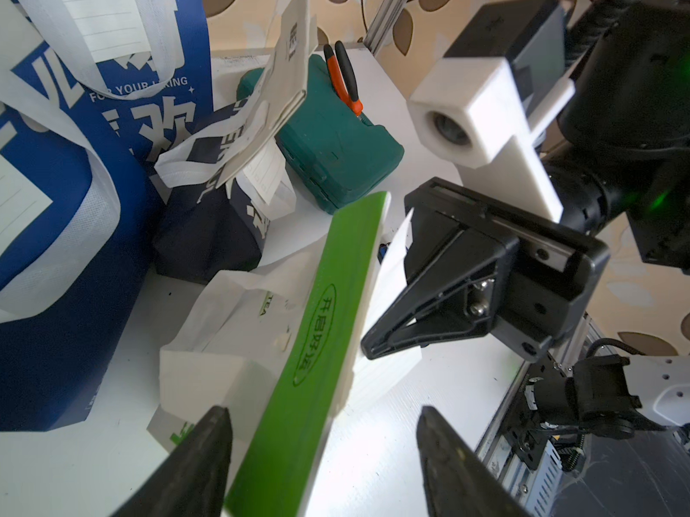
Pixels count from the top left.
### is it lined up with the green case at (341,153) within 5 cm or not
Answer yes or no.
Yes

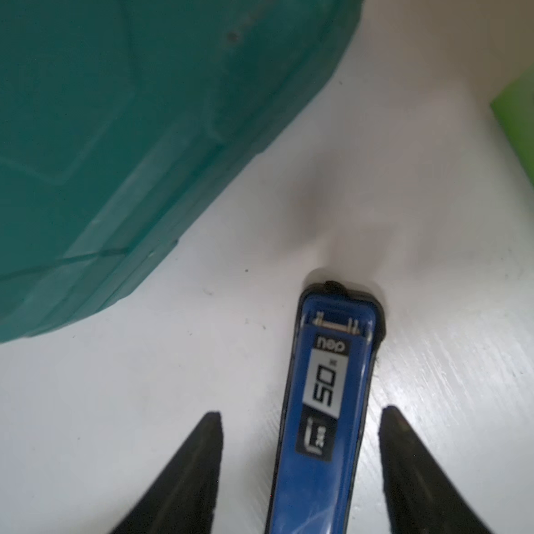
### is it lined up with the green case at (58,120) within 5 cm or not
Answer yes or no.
No

